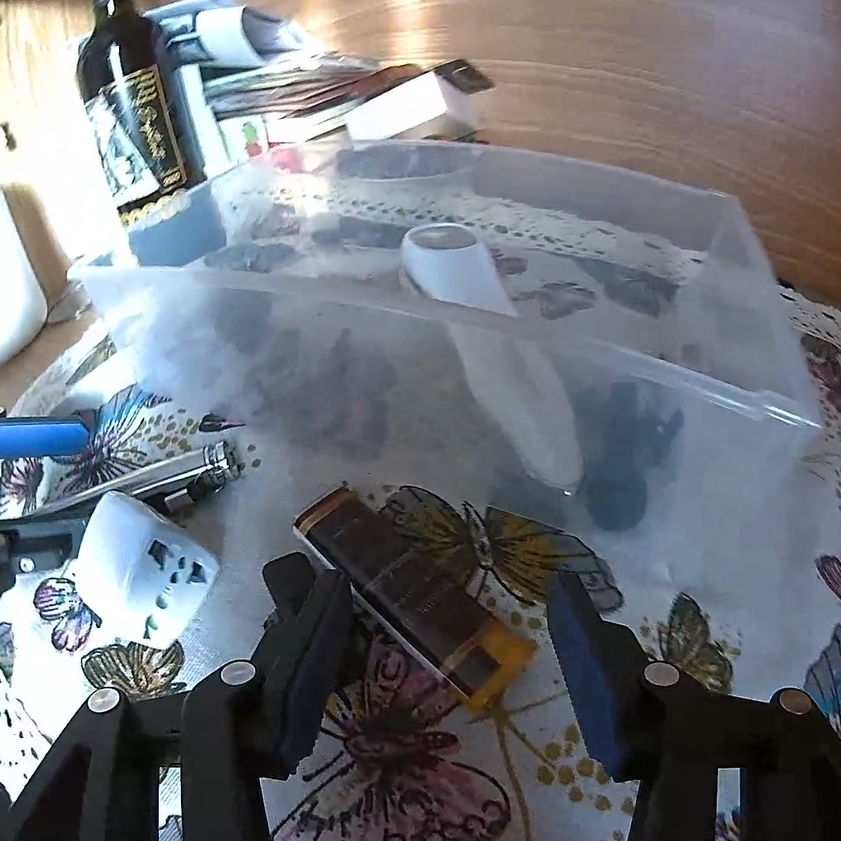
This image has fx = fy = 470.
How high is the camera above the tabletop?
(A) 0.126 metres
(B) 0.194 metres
(A)
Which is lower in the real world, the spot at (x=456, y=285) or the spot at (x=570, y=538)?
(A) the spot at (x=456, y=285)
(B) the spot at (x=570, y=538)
(B)
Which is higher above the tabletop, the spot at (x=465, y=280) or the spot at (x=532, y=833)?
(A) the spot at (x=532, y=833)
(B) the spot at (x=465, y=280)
(B)
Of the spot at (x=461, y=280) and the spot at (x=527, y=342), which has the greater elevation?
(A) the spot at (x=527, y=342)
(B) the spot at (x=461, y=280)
(A)
